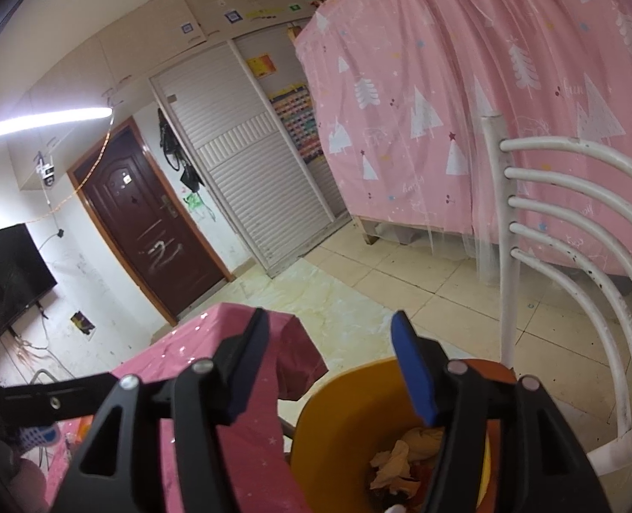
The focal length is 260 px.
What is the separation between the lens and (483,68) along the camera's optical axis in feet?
1.863

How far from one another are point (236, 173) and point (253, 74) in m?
0.900

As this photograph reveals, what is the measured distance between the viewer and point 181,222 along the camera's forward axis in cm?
242.6

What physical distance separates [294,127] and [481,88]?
1.703 meters

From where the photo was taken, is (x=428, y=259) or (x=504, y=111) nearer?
(x=504, y=111)

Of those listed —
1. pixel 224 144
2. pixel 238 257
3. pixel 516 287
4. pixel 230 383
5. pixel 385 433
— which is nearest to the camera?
pixel 230 383

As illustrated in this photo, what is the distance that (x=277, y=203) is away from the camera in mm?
2120

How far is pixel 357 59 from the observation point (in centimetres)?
103.5

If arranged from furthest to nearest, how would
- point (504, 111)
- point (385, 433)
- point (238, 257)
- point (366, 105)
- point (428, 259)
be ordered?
1. point (238, 257)
2. point (428, 259)
3. point (366, 105)
4. point (504, 111)
5. point (385, 433)

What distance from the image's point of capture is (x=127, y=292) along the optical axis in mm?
2232

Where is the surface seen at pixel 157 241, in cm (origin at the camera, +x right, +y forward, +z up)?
(-162.2, 235.3, 15.0)

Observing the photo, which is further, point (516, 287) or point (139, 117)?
point (139, 117)

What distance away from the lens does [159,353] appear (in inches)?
14.15

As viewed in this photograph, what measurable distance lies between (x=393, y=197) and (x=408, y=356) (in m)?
1.340

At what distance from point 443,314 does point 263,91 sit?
205.9cm

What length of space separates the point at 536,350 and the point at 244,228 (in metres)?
2.026

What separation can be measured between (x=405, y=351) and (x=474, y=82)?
0.993m

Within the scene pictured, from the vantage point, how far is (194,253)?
99.78 inches

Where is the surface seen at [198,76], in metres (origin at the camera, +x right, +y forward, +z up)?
(-0.966, 1.594, 1.426)

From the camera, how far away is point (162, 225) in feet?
7.702

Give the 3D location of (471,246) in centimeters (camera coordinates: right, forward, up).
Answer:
(68.8, 102.6, 4.2)

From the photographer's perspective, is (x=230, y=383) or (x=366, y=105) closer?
(x=230, y=383)

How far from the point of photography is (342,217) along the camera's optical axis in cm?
239.5
